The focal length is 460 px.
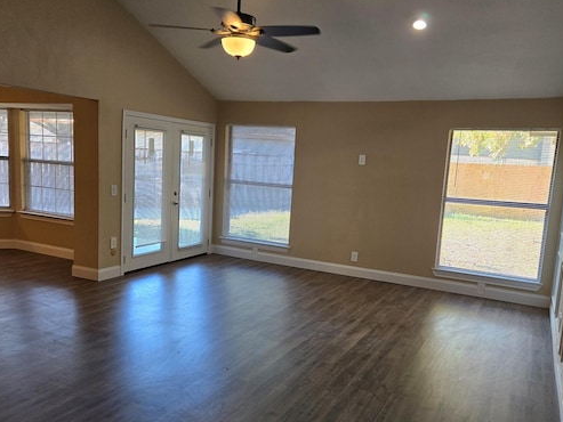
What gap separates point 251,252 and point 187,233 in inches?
39.9

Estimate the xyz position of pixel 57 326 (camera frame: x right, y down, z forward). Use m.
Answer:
(-1.97, 1.02, 4.05)

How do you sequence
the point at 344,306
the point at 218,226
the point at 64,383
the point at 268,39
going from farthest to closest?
1. the point at 218,226
2. the point at 344,306
3. the point at 268,39
4. the point at 64,383

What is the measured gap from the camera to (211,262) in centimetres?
676

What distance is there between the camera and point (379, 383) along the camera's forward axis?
131 inches

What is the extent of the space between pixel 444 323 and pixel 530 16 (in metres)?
2.96

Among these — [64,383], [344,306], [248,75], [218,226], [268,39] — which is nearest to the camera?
[64,383]

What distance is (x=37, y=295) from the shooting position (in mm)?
4871

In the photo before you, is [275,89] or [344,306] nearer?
[344,306]

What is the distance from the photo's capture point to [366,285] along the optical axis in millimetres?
5958

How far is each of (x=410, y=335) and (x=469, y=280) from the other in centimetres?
182

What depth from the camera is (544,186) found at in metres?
5.23

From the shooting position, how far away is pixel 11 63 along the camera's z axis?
13.9ft

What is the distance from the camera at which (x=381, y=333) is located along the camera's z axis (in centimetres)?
430

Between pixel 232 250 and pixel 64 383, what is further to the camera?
pixel 232 250

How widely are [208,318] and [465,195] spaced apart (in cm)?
344

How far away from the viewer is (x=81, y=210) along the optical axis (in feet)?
18.1

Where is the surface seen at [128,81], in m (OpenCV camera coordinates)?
(-1.82, -1.54, 5.53)

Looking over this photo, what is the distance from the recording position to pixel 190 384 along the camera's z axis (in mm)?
3140

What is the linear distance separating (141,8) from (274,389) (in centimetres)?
441

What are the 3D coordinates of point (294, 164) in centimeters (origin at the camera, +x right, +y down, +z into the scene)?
(18, -67, 667)

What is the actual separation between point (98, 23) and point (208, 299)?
3.24 meters

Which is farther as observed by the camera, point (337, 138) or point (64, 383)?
point (337, 138)
